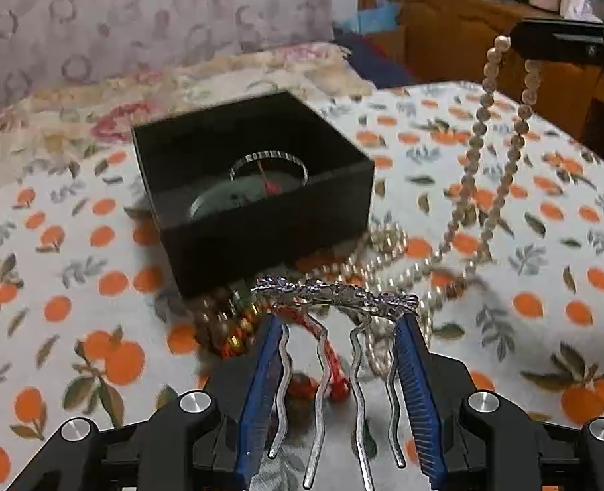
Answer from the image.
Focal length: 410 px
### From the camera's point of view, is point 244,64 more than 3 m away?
No.

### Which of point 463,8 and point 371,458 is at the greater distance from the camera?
Point 463,8.

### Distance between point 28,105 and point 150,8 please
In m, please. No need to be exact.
0.9 m.

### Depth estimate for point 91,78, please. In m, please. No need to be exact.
1.8 m.

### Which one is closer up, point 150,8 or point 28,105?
Point 28,105.

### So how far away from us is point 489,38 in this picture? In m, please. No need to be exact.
1.4 m.

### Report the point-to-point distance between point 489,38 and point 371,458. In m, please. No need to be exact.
1.7 m.

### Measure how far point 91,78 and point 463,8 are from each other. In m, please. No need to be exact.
1.8 m.

